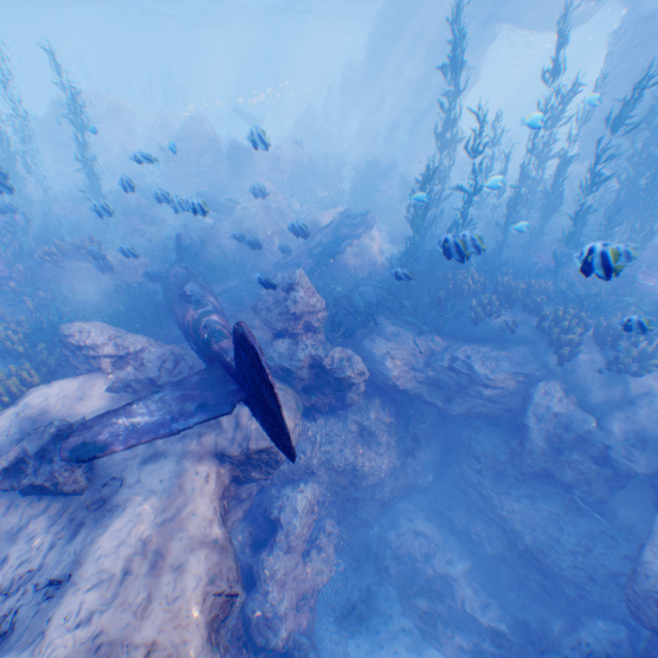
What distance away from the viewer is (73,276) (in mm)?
12145

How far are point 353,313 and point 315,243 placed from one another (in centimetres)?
281

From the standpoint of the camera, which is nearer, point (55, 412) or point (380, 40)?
point (55, 412)

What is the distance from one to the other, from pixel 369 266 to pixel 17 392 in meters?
11.3

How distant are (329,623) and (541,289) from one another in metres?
13.3

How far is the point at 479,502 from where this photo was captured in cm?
1110

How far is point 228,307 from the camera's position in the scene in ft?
37.8

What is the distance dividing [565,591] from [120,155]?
32.7m

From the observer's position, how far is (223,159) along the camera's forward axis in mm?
22669

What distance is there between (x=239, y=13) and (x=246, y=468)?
50.8 m

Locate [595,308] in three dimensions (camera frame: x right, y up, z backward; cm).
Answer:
(741, 56, -1088)

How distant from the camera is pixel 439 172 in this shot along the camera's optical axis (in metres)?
14.2

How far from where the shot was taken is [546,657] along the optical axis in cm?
856

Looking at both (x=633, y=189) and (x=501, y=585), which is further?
(x=633, y=189)

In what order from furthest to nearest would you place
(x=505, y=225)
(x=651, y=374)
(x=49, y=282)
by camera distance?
(x=505, y=225) → (x=49, y=282) → (x=651, y=374)

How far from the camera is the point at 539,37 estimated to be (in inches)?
2088

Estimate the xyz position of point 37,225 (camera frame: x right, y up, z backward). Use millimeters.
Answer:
(-12953, 4578, -16410)

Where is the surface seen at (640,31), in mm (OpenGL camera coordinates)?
(13493, 12885, -17404)

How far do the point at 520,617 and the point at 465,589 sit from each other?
1.47 metres

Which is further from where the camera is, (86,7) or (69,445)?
(86,7)

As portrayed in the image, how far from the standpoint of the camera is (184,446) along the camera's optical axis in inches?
256

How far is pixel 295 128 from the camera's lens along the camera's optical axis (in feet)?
113

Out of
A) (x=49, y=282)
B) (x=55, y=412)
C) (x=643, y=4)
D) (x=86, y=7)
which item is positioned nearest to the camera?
(x=55, y=412)
